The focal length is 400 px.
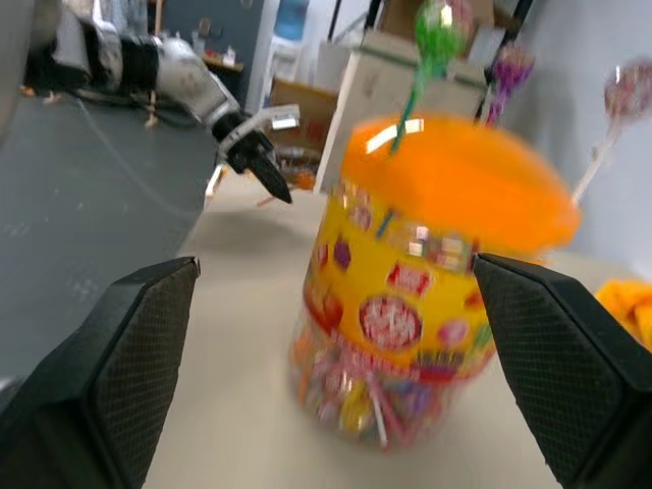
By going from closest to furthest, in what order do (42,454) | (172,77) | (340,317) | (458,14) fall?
(42,454), (458,14), (340,317), (172,77)

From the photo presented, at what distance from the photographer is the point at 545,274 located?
78mm

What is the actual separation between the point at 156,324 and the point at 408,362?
0.728ft

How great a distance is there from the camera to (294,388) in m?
0.344

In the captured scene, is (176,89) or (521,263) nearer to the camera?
(521,263)

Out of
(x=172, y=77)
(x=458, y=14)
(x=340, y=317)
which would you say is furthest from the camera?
(x=172, y=77)

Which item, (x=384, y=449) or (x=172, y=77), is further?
(x=172, y=77)

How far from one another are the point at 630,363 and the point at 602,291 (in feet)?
2.255

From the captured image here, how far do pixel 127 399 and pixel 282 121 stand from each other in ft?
1.544

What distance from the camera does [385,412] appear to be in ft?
0.971

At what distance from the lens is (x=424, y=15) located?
191mm

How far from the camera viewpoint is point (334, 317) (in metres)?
0.284

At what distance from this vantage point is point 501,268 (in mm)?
91

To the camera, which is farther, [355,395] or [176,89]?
[176,89]

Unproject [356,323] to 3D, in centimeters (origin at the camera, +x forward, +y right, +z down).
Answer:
(27.2, 2.6, 5.4)

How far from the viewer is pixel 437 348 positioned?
0.852 ft

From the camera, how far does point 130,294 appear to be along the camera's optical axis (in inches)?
2.84

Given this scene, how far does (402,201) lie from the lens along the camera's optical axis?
22.7 centimetres

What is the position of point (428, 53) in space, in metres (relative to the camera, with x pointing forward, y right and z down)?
(0.199, 0.055, -0.095)

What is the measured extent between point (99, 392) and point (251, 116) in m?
0.480

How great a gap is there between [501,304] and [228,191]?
60.3cm

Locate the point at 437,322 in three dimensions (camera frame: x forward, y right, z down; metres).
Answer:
(0.249, 0.074, 0.049)

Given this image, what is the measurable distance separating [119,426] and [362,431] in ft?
0.926
